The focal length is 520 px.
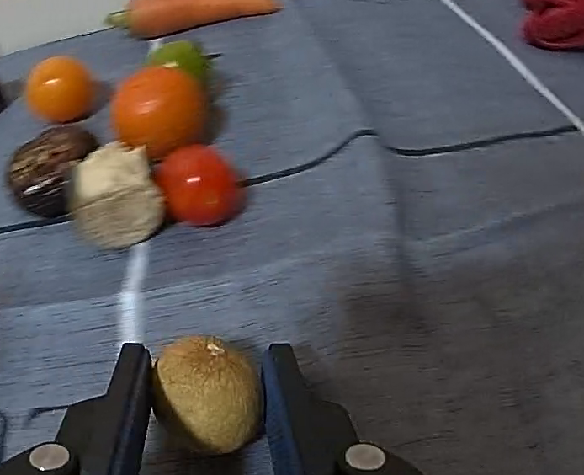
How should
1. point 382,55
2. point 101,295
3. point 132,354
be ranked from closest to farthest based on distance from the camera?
1. point 132,354
2. point 101,295
3. point 382,55

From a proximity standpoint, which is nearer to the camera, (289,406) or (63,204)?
(289,406)

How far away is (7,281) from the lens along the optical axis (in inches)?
6.47

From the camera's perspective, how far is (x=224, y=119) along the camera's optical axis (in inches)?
8.96

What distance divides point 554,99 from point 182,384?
0.212m

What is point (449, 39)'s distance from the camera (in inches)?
10.70

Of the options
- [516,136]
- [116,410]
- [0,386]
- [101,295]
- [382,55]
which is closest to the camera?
[116,410]

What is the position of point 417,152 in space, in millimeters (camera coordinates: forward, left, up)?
(198, -50, 33)

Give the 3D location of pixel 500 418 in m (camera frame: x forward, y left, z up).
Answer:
(0.119, -0.054, -0.045)

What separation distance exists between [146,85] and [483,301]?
0.473 ft

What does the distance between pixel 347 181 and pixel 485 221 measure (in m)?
0.050

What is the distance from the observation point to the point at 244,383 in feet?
0.368

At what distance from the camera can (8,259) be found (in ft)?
0.567

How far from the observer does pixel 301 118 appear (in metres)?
0.219

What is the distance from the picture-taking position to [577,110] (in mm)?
214

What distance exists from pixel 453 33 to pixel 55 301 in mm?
255

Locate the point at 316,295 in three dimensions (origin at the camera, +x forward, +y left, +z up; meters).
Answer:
(0.148, -0.007, -0.016)

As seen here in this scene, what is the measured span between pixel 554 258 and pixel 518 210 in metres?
0.026

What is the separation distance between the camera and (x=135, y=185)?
0.159m

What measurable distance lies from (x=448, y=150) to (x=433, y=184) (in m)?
0.024

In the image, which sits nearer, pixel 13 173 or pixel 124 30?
pixel 13 173

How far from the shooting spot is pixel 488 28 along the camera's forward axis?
0.924ft

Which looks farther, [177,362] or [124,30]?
[124,30]
